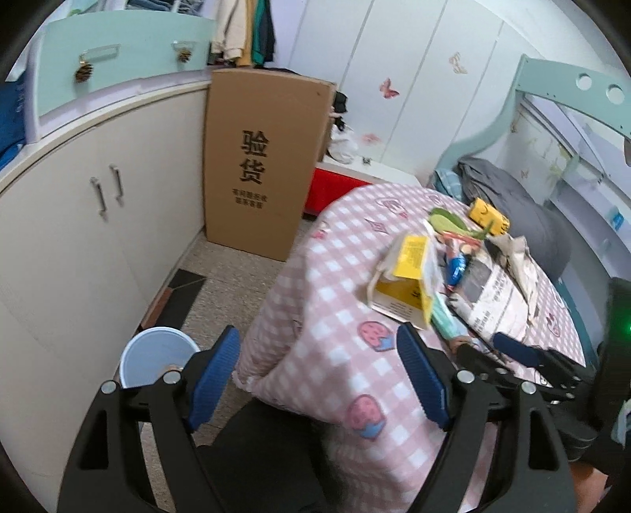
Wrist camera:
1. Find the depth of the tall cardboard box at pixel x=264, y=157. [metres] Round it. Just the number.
0.84
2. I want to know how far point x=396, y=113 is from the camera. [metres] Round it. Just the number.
1.23
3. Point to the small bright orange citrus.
No small bright orange citrus in view
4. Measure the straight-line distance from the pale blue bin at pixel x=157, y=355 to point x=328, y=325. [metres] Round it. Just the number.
0.69
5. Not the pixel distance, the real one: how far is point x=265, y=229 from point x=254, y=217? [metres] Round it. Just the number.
0.08
